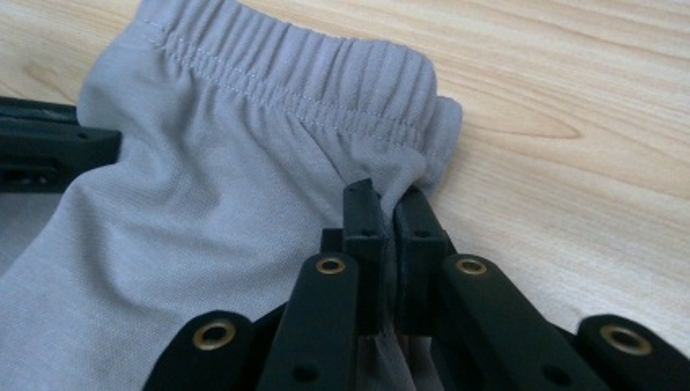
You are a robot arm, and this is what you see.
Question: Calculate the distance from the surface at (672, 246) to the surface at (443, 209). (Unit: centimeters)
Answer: 6.6 cm

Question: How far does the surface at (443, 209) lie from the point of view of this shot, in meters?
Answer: 0.114 m

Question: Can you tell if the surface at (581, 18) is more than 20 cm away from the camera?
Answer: No

